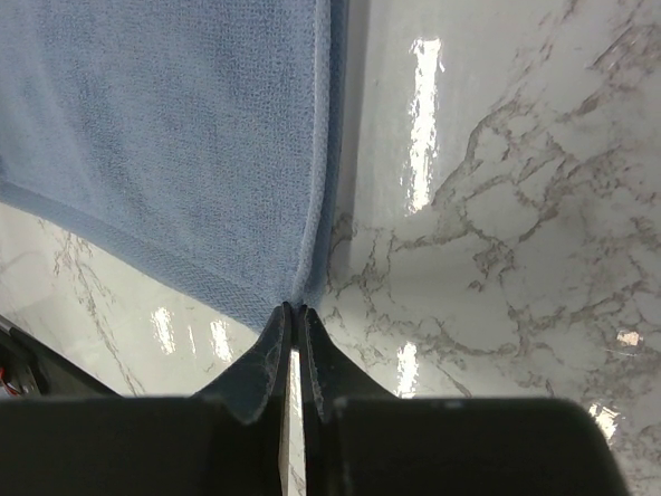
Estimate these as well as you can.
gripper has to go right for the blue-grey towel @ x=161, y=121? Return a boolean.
false

